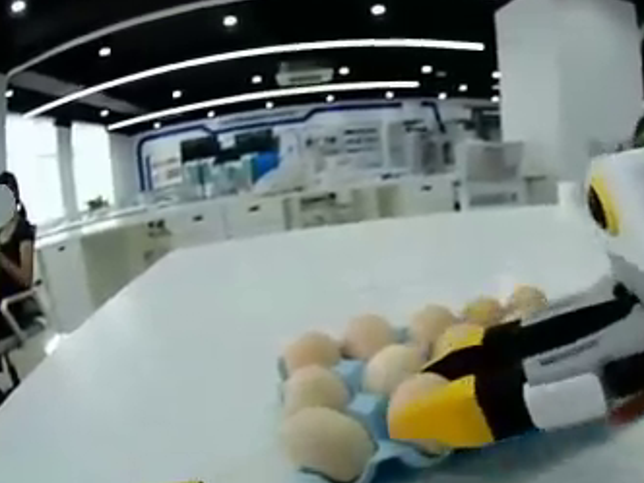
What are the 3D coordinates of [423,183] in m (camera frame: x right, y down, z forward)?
(0.718, -0.426, 2.887)

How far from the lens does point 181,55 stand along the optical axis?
5.088 m

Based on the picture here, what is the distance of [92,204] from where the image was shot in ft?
18.298

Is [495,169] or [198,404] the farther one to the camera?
[495,169]

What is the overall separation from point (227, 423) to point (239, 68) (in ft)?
21.596

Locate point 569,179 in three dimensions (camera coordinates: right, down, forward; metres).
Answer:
(2.079, -0.595, 3.062)

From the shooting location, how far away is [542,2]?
2.924 m

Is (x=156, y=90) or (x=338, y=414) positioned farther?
(x=156, y=90)

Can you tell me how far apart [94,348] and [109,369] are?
96 mm

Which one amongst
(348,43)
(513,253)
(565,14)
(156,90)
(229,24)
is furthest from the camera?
(156,90)

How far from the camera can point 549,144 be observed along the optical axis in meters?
3.158

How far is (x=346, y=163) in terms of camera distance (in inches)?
141.85

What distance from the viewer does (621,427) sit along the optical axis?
0.190m

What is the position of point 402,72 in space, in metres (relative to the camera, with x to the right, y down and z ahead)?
(1.142, -2.728, 6.156)

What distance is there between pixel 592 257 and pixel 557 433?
19.26 inches

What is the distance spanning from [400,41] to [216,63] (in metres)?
2.724

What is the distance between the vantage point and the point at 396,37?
203.54 inches

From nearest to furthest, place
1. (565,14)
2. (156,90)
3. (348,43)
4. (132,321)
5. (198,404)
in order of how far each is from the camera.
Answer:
1. (198,404)
2. (132,321)
3. (565,14)
4. (348,43)
5. (156,90)

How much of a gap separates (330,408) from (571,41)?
12.712 ft

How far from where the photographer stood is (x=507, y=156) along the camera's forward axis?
307.8cm

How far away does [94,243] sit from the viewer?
296.4cm

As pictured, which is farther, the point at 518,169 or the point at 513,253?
the point at 518,169

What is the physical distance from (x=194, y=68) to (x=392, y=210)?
452.1 centimetres
